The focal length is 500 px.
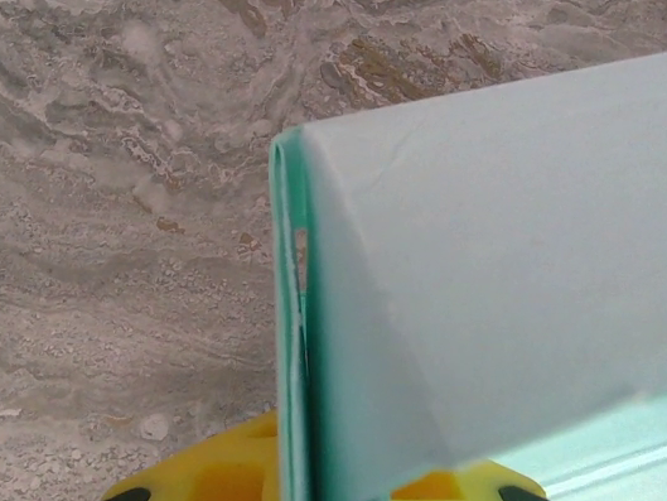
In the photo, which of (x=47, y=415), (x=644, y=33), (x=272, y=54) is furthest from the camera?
(x=644, y=33)

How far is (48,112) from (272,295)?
125 mm

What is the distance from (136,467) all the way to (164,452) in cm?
1.1

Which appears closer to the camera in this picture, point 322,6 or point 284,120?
point 284,120

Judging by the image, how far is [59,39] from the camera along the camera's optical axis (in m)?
0.217

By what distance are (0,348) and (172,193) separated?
0.090m

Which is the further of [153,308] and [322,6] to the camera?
[322,6]

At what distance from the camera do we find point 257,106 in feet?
0.772

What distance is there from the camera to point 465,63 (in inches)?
10.83

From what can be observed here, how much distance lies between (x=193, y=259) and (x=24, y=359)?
75 millimetres

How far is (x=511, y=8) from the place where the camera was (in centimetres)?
29.4

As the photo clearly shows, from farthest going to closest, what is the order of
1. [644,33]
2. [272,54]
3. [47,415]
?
[644,33], [272,54], [47,415]

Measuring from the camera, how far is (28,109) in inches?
8.12

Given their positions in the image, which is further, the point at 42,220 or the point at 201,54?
the point at 201,54

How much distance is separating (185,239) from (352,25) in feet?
0.473

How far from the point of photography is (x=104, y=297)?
19.7cm

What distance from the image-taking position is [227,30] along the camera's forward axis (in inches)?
9.47

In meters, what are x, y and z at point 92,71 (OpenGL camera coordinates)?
(-0.109, 0.081, -0.218)

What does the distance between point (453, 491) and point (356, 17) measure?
0.830ft

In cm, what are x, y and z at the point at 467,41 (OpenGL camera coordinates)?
(7.5, 11.7, -27.9)

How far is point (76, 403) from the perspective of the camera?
0.607 feet

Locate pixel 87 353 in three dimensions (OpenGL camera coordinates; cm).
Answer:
(-9.7, -4.1, -19.0)

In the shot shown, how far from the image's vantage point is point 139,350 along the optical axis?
196 mm
